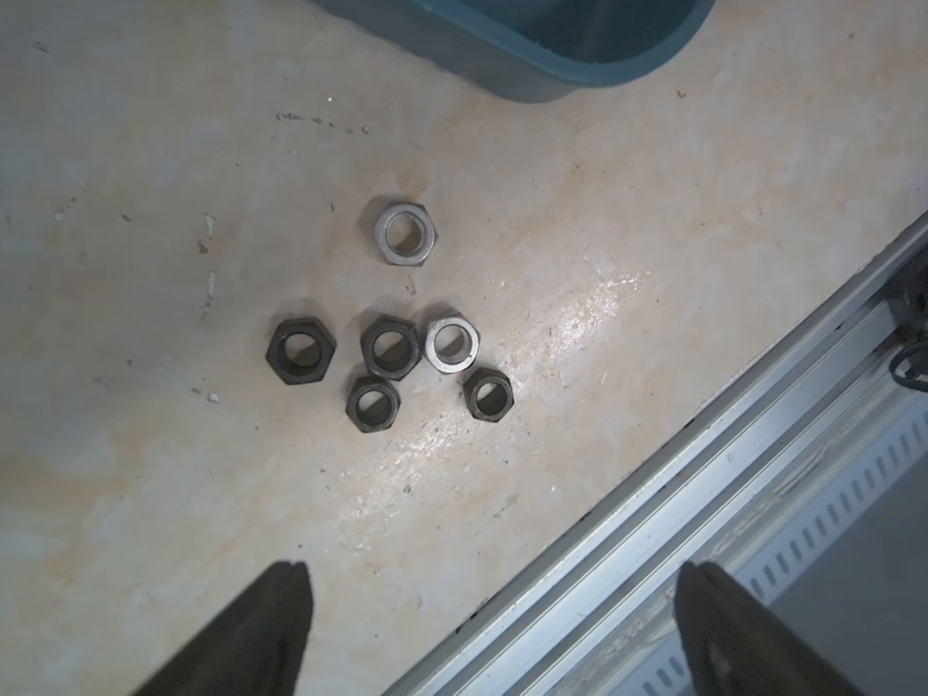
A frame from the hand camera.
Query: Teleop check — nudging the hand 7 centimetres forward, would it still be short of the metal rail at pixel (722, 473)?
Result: yes
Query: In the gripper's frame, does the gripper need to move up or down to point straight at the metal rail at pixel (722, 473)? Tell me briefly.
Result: Go down.
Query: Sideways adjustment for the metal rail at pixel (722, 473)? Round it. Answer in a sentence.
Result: Measured sideways from the fingers, the position of the metal rail at pixel (722, 473) is 14 centimetres right.
